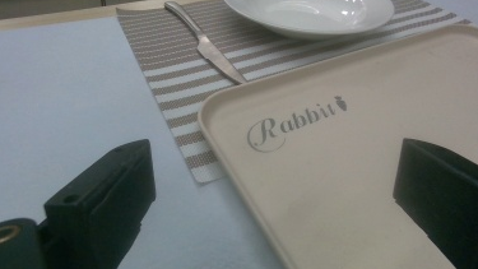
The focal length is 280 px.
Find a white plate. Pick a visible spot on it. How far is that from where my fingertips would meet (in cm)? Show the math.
Where the fingertips would meet: pixel (271, 152), depth ≈ 11.4 cm
White plate: pixel (310, 9), depth ≈ 38.1 cm
Forward = object depth − fingertip depth = 38.1 − 11.4 = 26.7 cm
Right of the fingertips ≈ 7.7 cm
Down from the fingertips ≈ -18.0 cm
Total distance = √(forward² + right² + down²) = √(26.7² + 7.7² + (-18.0)²) = 33.1 cm
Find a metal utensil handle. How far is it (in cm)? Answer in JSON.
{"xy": [172, 7], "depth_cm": 37.4}
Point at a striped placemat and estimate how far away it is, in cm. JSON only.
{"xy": [263, 54], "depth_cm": 30.5}
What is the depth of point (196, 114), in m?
0.233
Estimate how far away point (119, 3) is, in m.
1.220
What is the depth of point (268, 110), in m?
0.235
